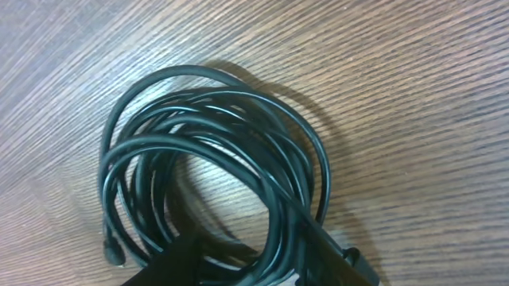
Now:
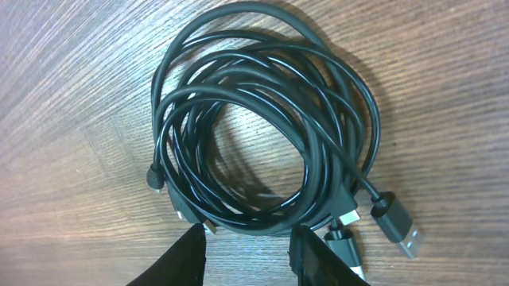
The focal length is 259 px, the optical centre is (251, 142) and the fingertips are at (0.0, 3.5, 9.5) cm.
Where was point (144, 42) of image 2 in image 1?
[85, 94]
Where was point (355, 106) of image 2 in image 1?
[301, 144]
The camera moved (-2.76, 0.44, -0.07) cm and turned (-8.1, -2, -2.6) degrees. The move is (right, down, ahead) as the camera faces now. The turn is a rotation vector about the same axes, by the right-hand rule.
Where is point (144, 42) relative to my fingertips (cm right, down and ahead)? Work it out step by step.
Match in image 1: (85, 94)
Lens distortion: small
Without the rotation = (85, 94) rotated by (8.1, 2, 2.6) degrees = (95, 49)
Parallax in x = 95 - 144 = -49 px
Pixels from centre = 95 - 251 = -156 px
Depth = (focal length * move right - pixels from centre * move ahead) / parallax = (259 * (-2.76) - (-156) * (-0.07)) / (-49) = (-714.84 - 10.92) / (-49) = -725.76 / (-49) = 14.8 cm
Right of the camera = (x - centre x) * depth / focal length = (144 - 251) * 14.8 / 259 = -6.1 cm
Down from the camera = (y - centre y) * depth / focal length = (42 - 142) * 14.8 / 259 = -5.7 cm
From the fingertips = (right, down, depth) - fingertips = (-6.1, -5.7, 14.8) - (0.0, 3.5, 9.5) = (-6.1, -9.2, 5.3) cm
Between the fingers? no
